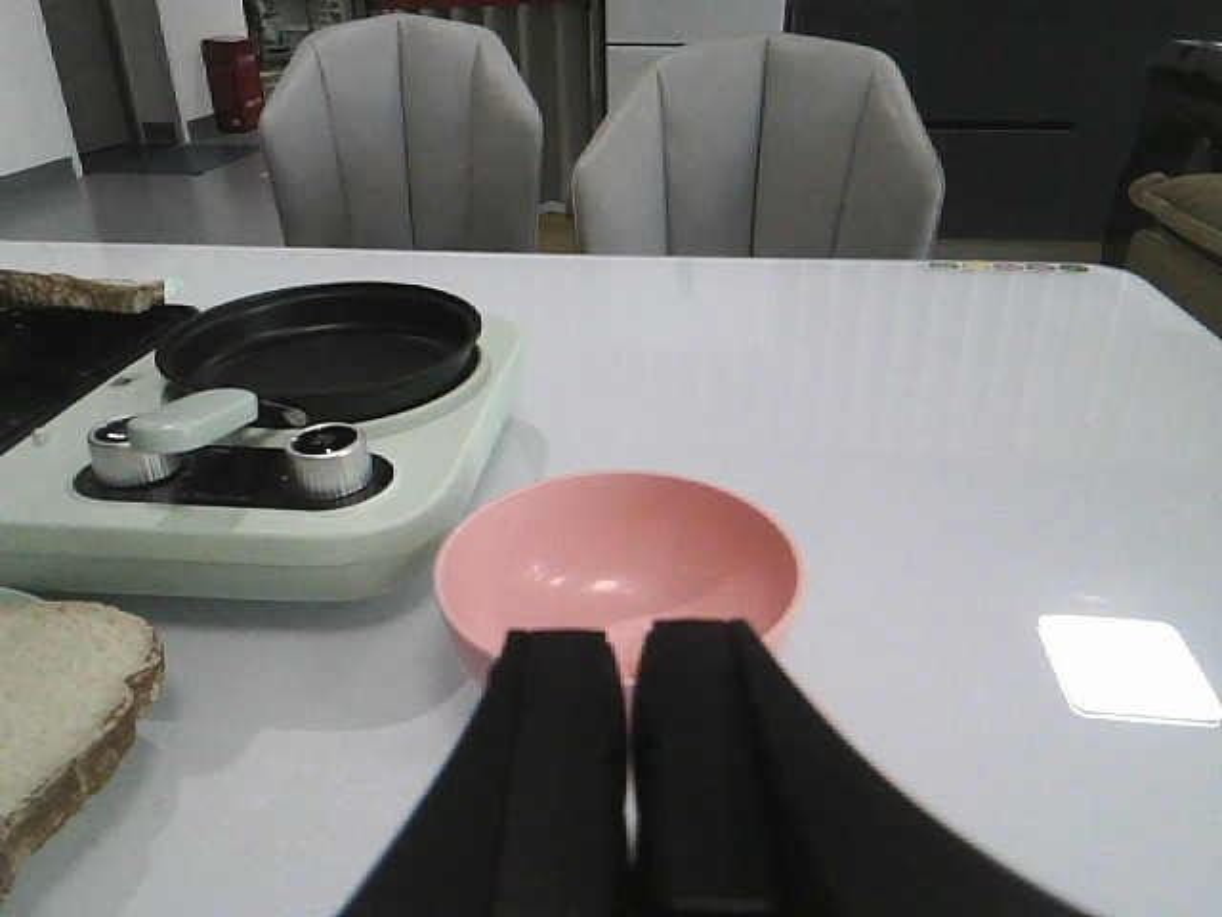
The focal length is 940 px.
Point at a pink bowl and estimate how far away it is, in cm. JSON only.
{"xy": [608, 553], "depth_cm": 39.6}
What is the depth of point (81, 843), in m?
0.304
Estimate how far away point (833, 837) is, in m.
0.070
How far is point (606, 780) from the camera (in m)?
0.082
